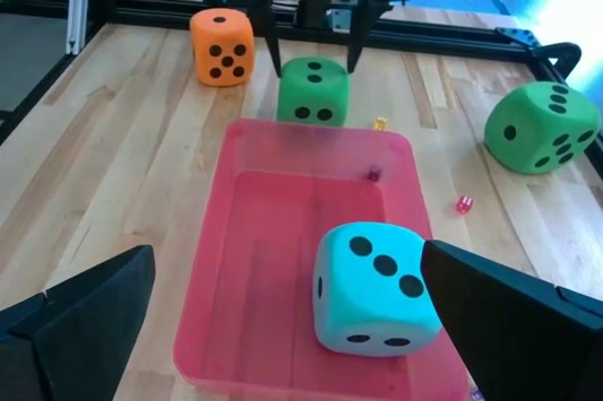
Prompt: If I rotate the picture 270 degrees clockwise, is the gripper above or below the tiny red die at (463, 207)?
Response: Below.

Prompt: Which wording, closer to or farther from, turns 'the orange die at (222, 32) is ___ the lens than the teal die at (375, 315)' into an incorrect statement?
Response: Closer to.

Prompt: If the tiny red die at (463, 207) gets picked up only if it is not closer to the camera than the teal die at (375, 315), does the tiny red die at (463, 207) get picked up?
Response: Yes.

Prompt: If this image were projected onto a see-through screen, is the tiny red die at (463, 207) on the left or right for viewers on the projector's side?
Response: Right.

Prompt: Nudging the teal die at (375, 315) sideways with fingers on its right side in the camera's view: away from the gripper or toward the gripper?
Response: Toward the gripper.

